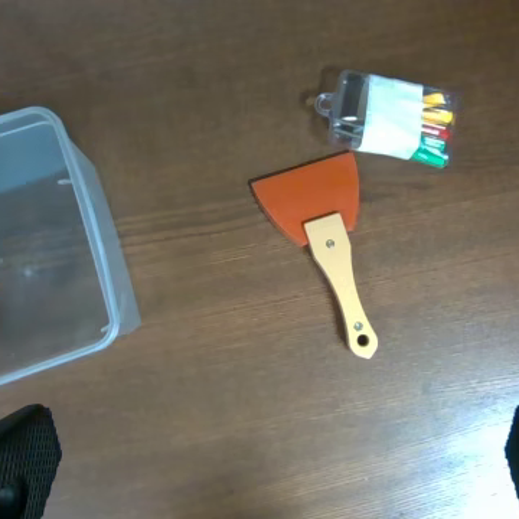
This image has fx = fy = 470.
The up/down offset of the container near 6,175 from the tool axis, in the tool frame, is 33 mm down.
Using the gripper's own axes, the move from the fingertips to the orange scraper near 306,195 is 26 mm right, 55 mm down and 342 mm forward.
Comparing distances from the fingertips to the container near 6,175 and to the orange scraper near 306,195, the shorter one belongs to the orange scraper.
